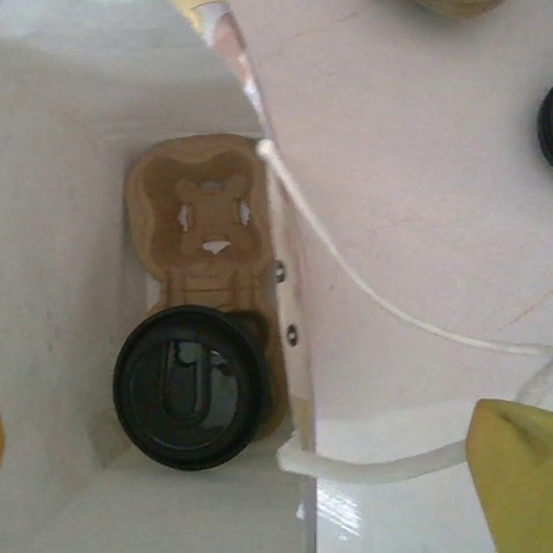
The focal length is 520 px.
- If the camera rolled a full turn around its lens axis, which side of the image would the takeout coffee be on, left or right?
= left
- Which is safer from a crop that removes the top part of the photo, the takeout coffee or the cardboard cup carrier?
= the takeout coffee
- Suppose a toy car drives from the takeout coffee straight to the photo's right side. Does it have to cross the middle of the photo?
= yes
